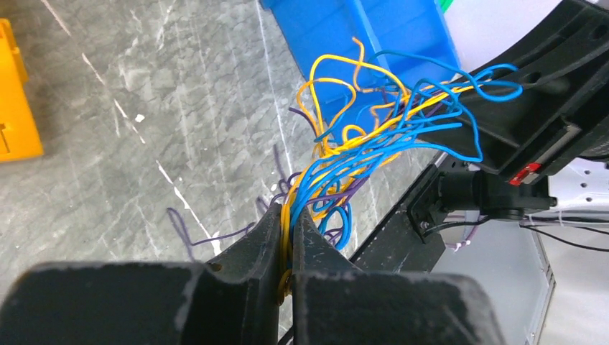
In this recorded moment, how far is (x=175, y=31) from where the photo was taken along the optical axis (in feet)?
0.93

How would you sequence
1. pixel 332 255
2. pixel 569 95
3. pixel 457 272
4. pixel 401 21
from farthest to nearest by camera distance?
1. pixel 457 272
2. pixel 401 21
3. pixel 569 95
4. pixel 332 255

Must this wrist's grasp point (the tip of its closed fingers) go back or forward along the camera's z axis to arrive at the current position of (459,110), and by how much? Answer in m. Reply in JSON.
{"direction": "forward", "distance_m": 0.044}

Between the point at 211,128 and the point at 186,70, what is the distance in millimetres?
58

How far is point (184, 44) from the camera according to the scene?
288 mm

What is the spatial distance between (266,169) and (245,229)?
0.07 metres

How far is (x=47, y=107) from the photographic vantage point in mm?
224

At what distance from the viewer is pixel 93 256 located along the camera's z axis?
232 mm

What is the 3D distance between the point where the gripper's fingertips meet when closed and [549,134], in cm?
16.2

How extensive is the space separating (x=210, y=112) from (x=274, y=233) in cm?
22.4

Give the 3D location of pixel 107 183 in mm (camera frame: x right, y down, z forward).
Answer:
(-155, 7, 242)

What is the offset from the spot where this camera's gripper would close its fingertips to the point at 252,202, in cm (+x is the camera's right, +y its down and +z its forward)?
(-4.6, 1.1, 16.7)

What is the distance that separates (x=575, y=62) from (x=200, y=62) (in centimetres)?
28.1

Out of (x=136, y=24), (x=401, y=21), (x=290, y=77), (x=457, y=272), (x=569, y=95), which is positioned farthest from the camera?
(x=457, y=272)

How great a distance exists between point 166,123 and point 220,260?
0.741ft

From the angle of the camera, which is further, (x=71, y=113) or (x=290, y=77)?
(x=290, y=77)

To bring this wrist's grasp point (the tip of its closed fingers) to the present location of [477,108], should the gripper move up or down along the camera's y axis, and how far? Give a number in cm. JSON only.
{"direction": "up", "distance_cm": 5.9}

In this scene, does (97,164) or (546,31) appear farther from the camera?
(97,164)

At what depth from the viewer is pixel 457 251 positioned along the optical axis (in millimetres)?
540

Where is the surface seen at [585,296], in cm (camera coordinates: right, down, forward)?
(74.9, 32.4, 81.5)

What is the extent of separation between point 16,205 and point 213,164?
5.63 inches

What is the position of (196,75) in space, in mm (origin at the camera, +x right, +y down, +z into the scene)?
(-102, -93, 293)

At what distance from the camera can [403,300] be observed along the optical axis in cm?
3.2

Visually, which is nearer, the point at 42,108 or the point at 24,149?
the point at 24,149

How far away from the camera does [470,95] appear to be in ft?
0.62

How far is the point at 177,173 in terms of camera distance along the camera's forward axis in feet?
0.90

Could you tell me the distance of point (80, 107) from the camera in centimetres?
23.6
